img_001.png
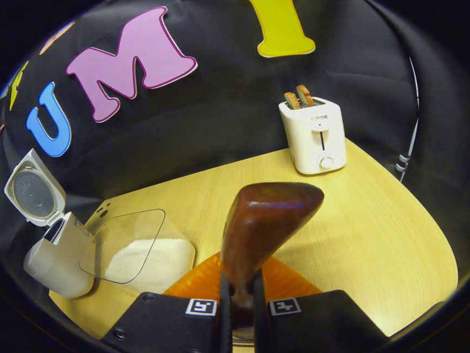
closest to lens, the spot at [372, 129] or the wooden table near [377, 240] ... The wooden table near [377, 240].
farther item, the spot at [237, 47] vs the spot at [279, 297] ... The spot at [237, 47].
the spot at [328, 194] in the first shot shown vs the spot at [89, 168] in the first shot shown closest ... The spot at [328, 194] in the first shot shown.
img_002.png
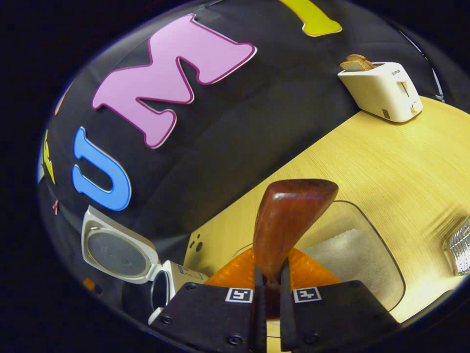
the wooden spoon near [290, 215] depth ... 7.1 cm.
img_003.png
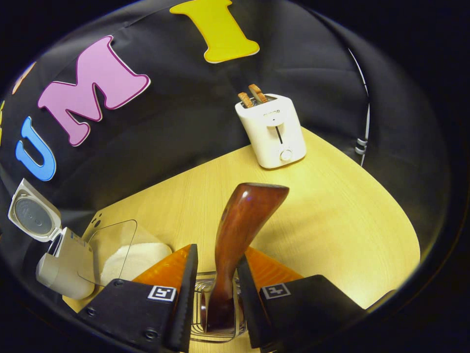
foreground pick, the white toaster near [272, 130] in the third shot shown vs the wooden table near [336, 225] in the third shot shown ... The wooden table.
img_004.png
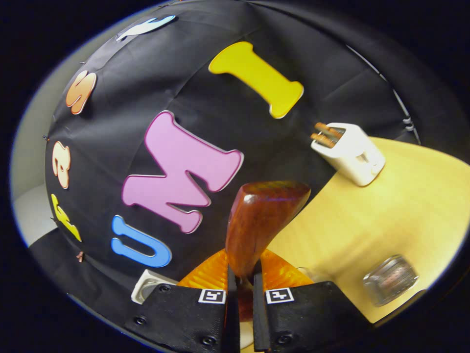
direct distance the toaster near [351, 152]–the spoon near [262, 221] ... 37.1 cm.
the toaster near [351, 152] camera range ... 30.7 cm.
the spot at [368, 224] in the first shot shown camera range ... 20.9 cm.
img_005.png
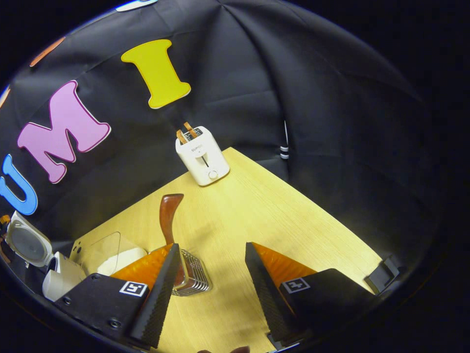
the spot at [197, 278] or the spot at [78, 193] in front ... The spot at [197, 278].
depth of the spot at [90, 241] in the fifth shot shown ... 46.2 cm.
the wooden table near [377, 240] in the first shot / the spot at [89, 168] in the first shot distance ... 89.3 cm.
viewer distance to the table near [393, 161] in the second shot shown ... 18.1 cm.
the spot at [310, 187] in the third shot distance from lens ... 28.3 cm.
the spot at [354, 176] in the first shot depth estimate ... 31.6 cm.
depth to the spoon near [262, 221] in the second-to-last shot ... 7.5 cm.
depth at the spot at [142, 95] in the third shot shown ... 30.9 cm.
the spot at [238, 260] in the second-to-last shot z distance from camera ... 8.8 cm.
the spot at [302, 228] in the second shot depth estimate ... 7.3 cm.
